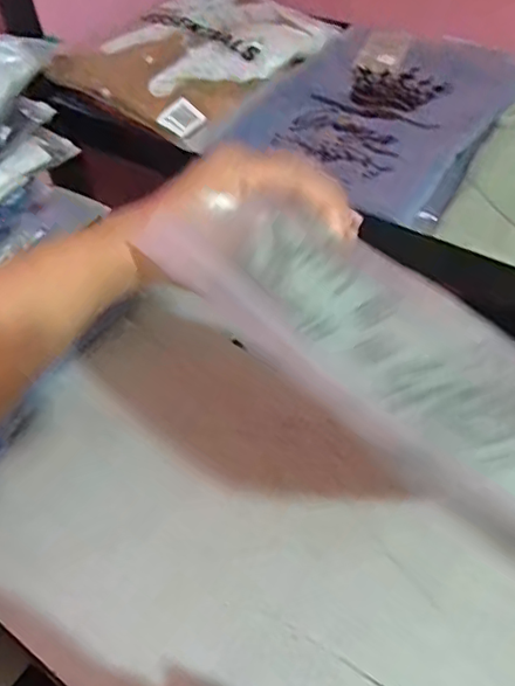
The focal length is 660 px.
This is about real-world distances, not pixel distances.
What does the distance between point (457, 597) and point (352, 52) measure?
0.681 meters

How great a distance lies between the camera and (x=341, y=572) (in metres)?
0.628

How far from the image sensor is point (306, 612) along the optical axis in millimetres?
612

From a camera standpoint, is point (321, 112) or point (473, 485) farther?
point (321, 112)

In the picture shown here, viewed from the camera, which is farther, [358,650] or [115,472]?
[115,472]

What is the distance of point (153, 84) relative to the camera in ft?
2.604

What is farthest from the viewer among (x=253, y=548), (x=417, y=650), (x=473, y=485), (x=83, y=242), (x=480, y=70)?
(x=480, y=70)

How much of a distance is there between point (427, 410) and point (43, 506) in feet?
1.756

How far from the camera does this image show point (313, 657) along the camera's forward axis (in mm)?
587

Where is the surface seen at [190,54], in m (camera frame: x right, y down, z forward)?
(-0.086, -0.369, 0.833)

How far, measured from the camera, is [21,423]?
2.426 feet

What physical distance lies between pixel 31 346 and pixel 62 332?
1.7cm

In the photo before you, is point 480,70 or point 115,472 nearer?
point 115,472

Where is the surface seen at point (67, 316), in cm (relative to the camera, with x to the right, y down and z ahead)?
(-9.6, -1.4, 33.3)

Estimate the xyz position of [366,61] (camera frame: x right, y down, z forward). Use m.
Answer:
(0.144, -0.370, 0.853)

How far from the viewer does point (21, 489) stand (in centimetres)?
68.8

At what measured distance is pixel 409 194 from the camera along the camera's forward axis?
2.200 feet

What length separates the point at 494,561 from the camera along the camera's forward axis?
1.939 ft

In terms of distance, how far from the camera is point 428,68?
0.830m

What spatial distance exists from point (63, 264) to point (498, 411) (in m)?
0.212

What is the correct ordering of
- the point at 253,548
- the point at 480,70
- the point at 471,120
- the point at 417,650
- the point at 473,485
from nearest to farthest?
the point at 473,485 < the point at 417,650 < the point at 253,548 < the point at 471,120 < the point at 480,70

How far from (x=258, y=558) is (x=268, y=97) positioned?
1.767 feet

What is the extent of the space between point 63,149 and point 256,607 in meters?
0.522
